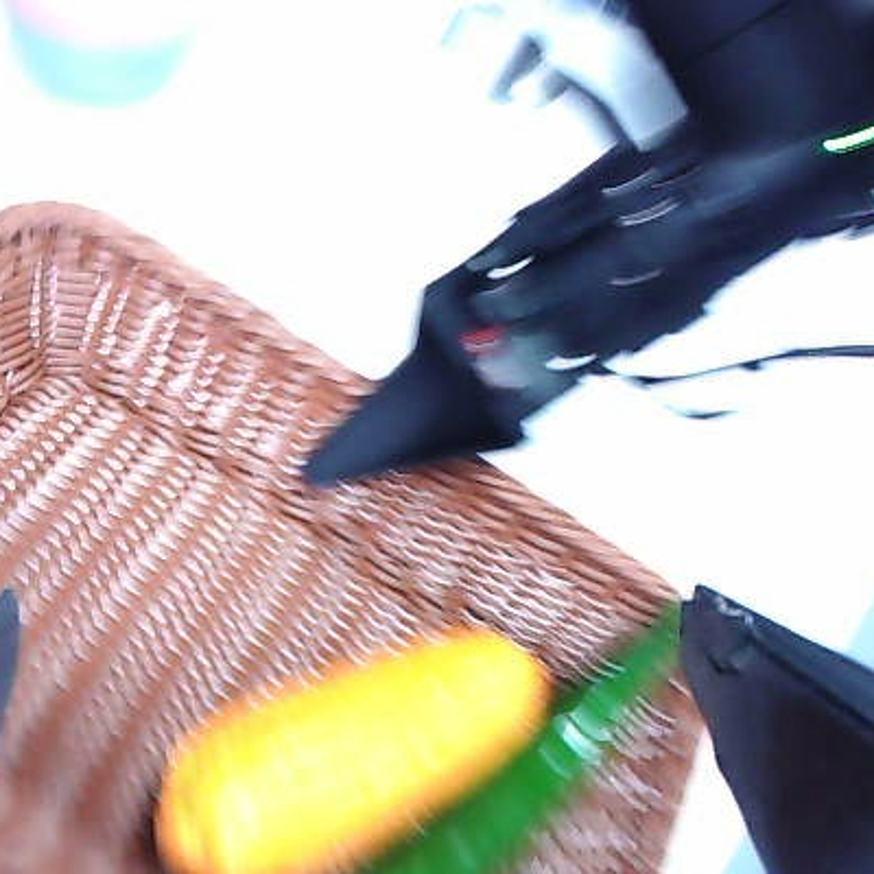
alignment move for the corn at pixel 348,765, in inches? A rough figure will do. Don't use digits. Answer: left zero inches; down five inches
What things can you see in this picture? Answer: Woven brown basket, yellow and green corn-like item, black robot arm, gripper jaws
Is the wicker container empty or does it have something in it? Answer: It isn't empty; there is a yellow and green item in it.
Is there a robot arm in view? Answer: Yes, a black robot arm is reaching in from the upper right.
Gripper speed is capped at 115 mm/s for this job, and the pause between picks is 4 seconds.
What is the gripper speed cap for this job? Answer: 115 mm/s
